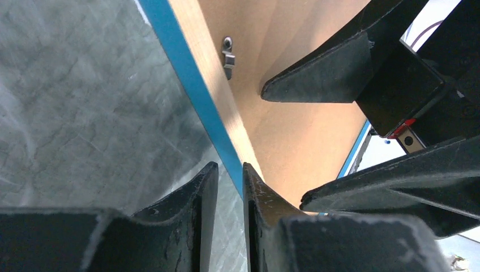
What's the along-axis gap between the gripper tips and the small metal clip at (228, 63)?
(A) 11.7 cm (B) 6.5 cm (C) 3.6 cm (D) 2.0 cm

C

